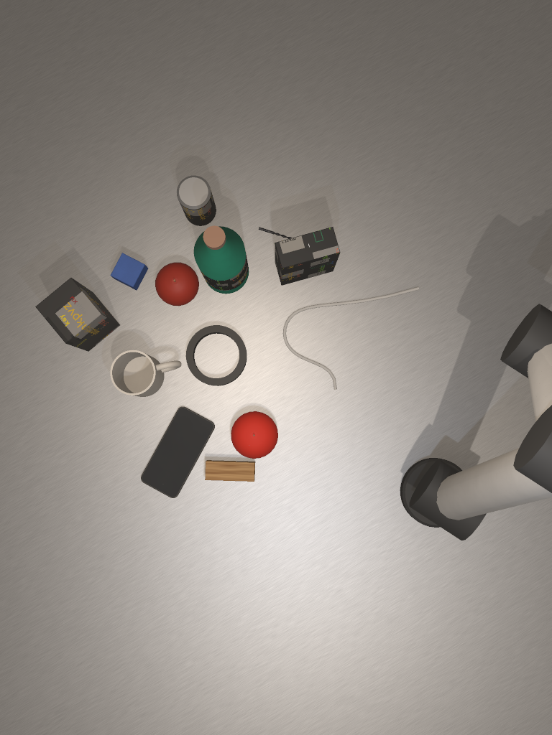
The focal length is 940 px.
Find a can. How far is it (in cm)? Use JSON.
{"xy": [196, 200], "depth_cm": 144.1}
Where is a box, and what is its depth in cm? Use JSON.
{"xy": [306, 255], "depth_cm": 138.9}
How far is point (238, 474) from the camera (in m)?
1.515
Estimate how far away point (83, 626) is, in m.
1.539
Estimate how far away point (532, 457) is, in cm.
94.5
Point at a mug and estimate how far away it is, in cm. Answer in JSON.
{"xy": [139, 373], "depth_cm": 155.7}
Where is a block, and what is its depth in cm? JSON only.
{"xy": [129, 271], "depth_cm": 152.8}
